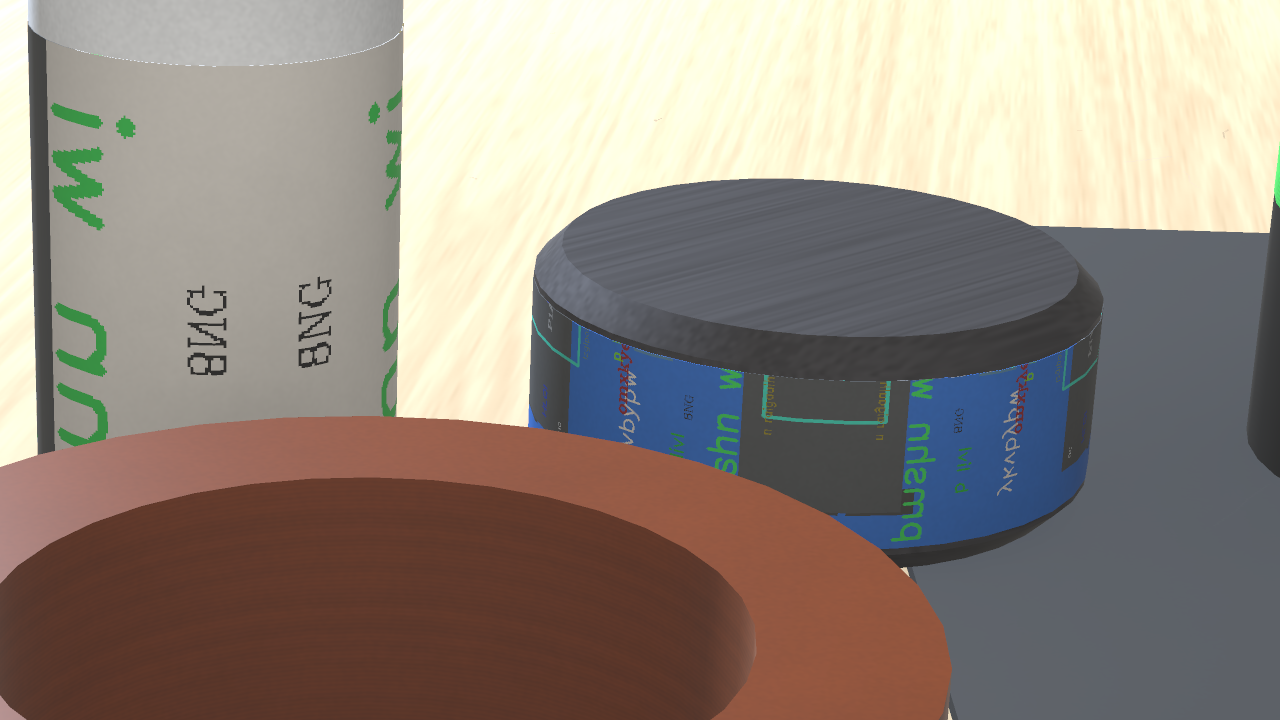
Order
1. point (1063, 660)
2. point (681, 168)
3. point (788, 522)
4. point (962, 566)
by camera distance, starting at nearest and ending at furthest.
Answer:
point (788, 522)
point (1063, 660)
point (962, 566)
point (681, 168)

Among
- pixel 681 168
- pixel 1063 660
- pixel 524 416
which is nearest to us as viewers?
pixel 1063 660

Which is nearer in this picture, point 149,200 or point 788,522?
point 788,522

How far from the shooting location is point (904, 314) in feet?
1.417

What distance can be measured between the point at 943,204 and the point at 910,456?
71mm

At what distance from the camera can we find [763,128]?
2.177 feet

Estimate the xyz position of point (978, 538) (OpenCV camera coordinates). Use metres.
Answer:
(0.048, 0.025, 0.435)

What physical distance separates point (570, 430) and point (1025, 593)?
0.227 ft

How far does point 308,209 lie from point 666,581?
0.069 meters

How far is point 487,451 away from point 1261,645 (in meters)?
0.127

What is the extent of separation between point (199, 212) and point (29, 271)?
0.202 meters

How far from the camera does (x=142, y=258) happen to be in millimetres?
360

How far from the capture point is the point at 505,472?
340mm

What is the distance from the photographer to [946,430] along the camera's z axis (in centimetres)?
42.6

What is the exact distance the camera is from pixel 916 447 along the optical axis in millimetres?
425

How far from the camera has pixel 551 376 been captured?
44.7 cm

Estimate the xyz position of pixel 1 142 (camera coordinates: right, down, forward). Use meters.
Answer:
(-0.131, -0.044, 0.627)

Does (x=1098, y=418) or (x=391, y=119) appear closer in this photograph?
(x=391, y=119)

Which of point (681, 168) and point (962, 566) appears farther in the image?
point (681, 168)

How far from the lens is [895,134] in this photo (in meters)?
0.664

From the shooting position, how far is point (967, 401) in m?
0.425

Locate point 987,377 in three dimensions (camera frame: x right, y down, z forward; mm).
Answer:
(48, 2, 426)

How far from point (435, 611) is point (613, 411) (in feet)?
0.315
